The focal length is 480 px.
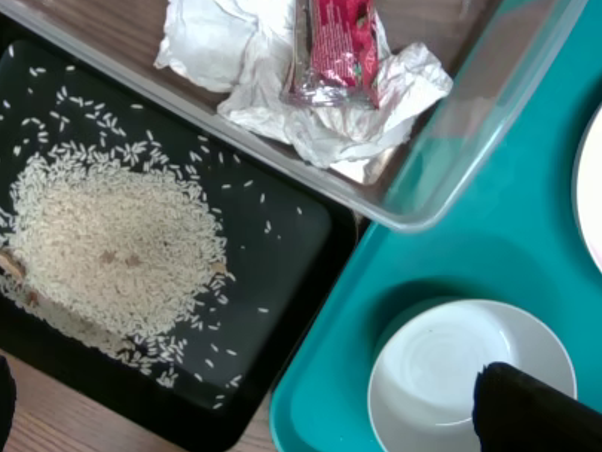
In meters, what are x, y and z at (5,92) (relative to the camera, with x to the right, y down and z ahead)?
(-0.196, -0.088, 0.296)

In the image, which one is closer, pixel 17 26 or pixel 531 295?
pixel 17 26

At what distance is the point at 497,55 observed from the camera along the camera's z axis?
0.841 ft

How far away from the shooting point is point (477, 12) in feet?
1.017

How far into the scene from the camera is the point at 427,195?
0.779 feet

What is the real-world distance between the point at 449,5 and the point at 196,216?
20.9 cm

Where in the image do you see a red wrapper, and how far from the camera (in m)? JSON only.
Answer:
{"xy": [333, 17], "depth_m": 0.260}

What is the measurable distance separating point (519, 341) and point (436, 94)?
175mm

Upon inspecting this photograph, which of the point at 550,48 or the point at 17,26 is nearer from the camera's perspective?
the point at 550,48

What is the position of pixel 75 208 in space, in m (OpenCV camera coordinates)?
(-0.152, -0.011, 0.310)

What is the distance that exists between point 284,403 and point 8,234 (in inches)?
8.76

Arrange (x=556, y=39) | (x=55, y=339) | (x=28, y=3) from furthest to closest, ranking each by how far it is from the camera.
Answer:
1. (x=55, y=339)
2. (x=28, y=3)
3. (x=556, y=39)

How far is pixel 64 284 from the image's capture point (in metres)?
0.318

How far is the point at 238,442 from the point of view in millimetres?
345

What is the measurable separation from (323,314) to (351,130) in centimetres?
11.8

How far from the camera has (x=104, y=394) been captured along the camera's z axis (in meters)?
0.316

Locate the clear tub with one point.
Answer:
(513,76)

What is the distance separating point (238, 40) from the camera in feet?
0.951

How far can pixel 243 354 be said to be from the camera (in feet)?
1.103
